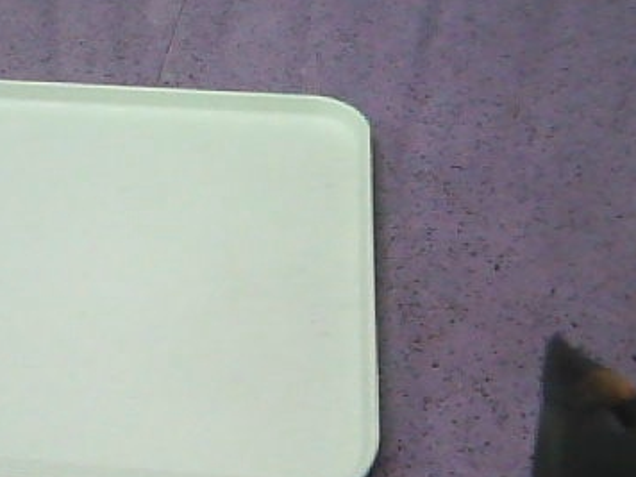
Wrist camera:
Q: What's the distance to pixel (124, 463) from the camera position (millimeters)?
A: Roughly 326 millimeters from the viewpoint.
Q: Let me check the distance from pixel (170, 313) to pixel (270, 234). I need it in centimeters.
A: It comes to 6.9 centimeters.
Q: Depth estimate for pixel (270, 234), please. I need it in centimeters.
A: The camera is 42.7 centimeters from pixel (270, 234).
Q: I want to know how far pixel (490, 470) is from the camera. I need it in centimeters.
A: It's 33.9 centimeters away.
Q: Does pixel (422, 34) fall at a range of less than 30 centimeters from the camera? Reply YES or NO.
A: NO.
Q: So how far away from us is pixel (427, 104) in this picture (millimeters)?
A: It's about 531 millimeters away.
